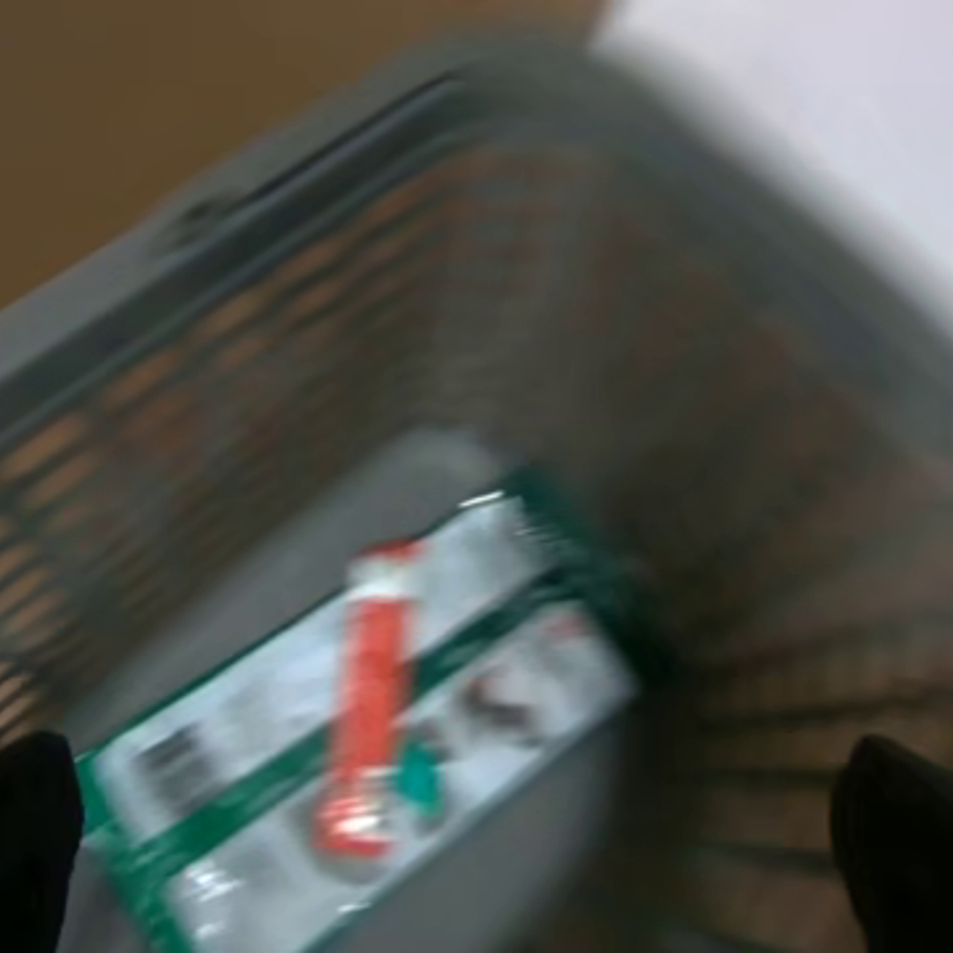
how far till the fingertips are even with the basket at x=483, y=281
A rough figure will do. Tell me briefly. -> 31 cm along the approach axis.
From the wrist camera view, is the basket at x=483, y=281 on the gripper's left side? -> No
